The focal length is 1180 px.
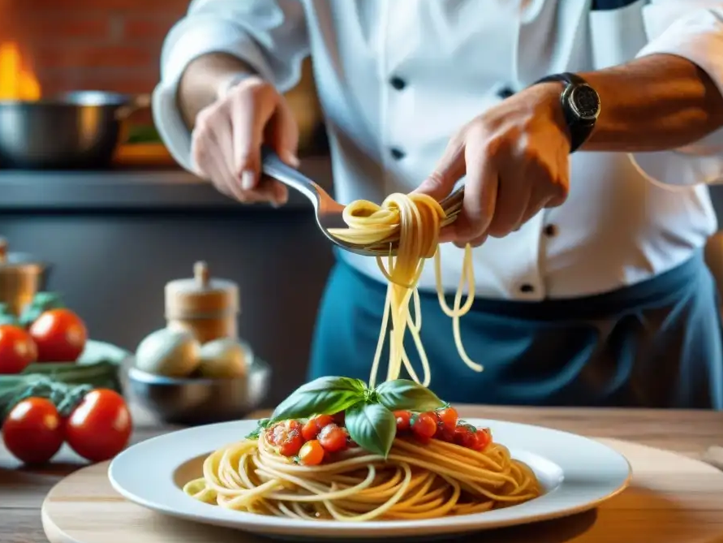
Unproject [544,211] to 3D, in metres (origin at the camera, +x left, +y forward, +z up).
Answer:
(-0.26, 1.65, 0.08)

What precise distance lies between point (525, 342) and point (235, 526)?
90 centimetres

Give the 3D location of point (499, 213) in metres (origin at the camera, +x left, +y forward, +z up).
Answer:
(-0.14, 1.20, 0.06)

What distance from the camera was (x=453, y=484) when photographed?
1.10 metres

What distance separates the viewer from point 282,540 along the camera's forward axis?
0.98 meters

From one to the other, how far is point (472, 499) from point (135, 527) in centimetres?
32

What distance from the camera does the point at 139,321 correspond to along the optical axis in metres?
3.20

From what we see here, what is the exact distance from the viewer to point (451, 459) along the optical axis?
43.3 inches

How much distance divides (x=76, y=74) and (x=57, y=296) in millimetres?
2028

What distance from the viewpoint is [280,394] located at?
10.2 ft

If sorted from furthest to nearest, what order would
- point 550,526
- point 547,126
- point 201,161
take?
point 201,161 > point 547,126 > point 550,526

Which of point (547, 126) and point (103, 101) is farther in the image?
point (103, 101)

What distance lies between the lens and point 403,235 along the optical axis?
1178mm

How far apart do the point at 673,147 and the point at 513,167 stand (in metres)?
0.33

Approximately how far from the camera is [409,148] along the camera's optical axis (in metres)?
1.77

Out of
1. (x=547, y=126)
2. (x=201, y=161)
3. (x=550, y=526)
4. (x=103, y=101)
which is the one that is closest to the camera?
(x=550, y=526)

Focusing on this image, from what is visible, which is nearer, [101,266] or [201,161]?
[201,161]

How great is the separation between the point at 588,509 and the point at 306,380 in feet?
7.41

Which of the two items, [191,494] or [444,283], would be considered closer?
[191,494]

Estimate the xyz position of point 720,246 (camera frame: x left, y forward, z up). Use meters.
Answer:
(-0.92, 3.04, 0.06)

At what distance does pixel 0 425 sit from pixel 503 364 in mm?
726

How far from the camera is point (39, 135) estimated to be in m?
2.79

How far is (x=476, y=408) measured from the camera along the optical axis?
61.3 inches
